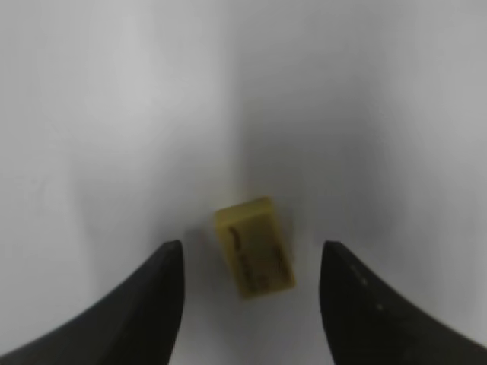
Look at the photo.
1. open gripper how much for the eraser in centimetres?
Approx. 2.2 centimeters
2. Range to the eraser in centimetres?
Approx. 12.8 centimeters
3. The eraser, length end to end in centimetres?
Approx. 3.3 centimeters
